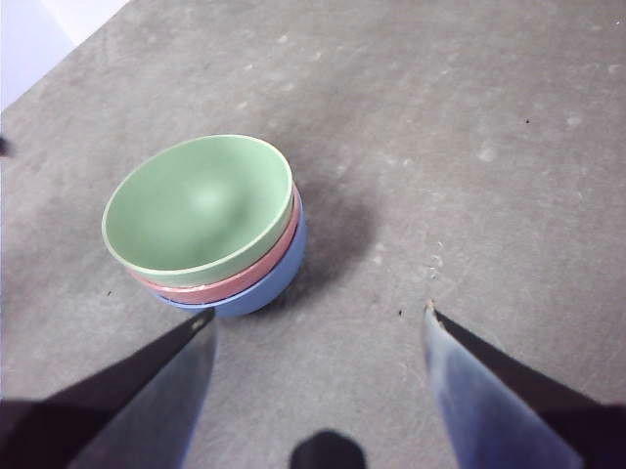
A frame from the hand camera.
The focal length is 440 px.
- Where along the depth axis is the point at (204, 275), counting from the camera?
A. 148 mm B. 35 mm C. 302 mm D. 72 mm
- C.
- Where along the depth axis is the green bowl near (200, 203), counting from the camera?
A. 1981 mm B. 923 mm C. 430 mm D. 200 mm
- C.
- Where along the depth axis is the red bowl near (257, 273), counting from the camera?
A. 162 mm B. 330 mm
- B.
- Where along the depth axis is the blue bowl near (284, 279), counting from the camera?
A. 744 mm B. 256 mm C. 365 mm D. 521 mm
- C.
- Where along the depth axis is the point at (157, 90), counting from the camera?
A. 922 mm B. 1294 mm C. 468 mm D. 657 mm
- D.
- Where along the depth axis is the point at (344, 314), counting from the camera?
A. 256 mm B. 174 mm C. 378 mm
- C.
